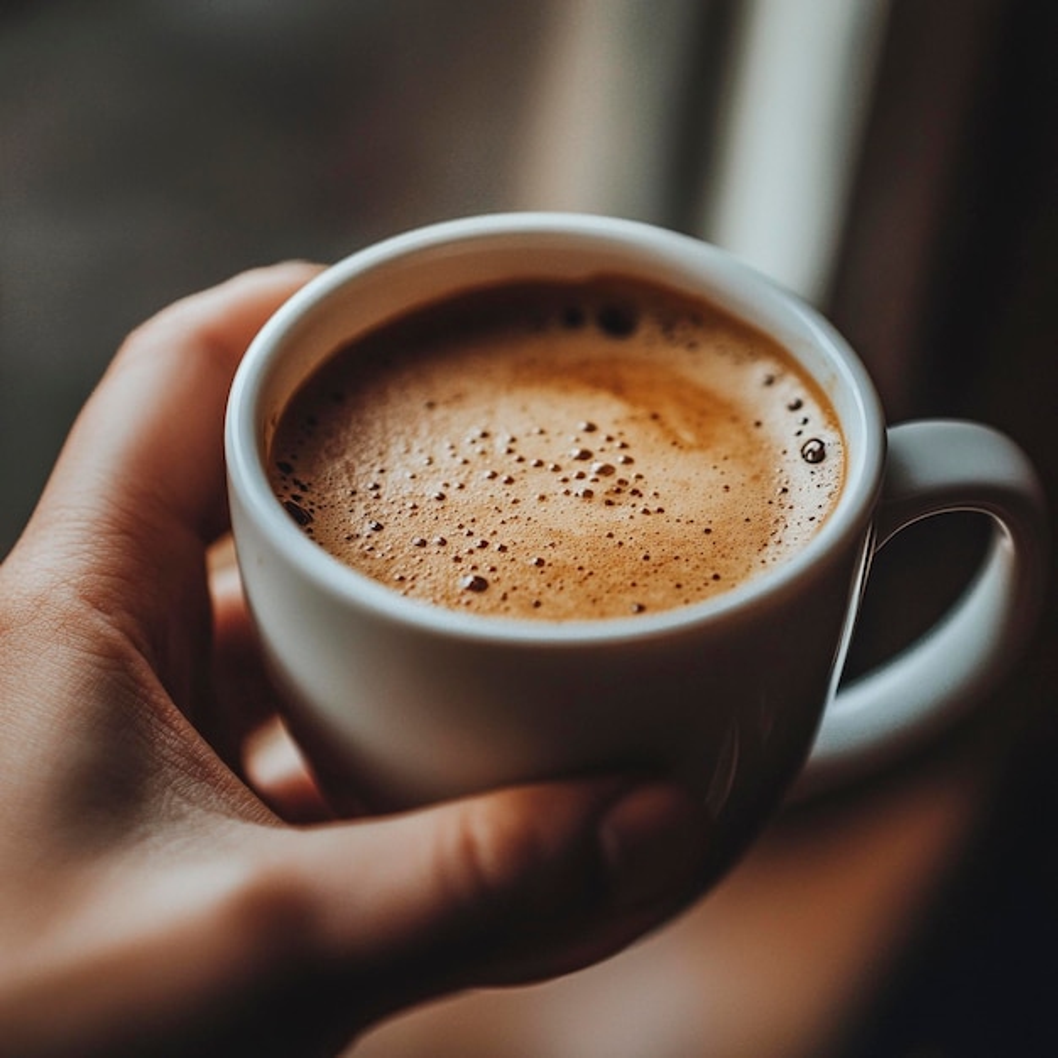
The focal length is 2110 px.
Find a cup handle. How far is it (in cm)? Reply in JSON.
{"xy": [969, 621], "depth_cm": 29.6}
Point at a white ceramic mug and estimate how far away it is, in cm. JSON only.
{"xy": [639, 666], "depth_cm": 23.5}
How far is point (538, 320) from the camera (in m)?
0.30
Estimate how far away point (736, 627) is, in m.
0.24
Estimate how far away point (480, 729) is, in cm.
24.0
